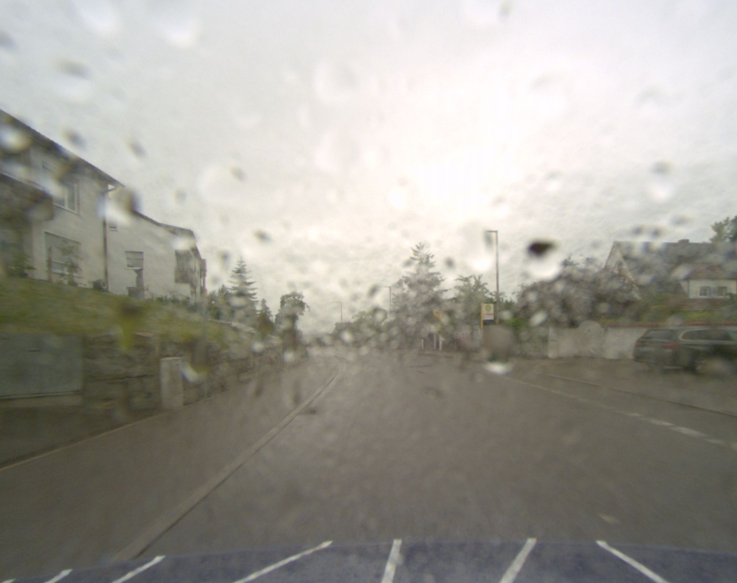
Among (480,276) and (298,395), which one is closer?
(298,395)

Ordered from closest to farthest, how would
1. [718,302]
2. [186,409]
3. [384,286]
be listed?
[186,409]
[718,302]
[384,286]

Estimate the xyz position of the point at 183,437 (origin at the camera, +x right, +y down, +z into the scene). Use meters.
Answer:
(-3.01, 2.42, 6.56)

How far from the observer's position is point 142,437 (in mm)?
6513

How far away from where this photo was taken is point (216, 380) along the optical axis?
36.3ft

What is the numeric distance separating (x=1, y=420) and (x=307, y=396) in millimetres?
6142

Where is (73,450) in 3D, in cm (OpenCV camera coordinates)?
(-411, 226, 569)

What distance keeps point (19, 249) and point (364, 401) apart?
15050mm

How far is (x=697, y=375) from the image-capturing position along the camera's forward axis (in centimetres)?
1084

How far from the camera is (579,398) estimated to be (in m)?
8.91

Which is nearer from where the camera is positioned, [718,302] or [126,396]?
[126,396]

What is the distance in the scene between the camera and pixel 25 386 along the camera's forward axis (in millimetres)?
7038

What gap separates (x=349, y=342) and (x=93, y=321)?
6524 centimetres

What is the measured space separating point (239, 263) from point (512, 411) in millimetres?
31543

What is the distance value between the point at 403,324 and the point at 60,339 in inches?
1871

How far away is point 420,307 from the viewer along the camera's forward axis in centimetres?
5399

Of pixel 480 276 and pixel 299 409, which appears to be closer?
pixel 299 409

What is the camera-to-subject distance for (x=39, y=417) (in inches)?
279

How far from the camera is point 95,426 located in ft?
22.9

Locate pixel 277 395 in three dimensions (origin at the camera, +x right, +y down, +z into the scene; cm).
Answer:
(-253, 298, 1125)

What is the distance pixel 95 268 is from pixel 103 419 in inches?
575

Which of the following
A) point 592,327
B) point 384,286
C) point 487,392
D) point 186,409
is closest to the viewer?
point 186,409

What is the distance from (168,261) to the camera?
3320 centimetres
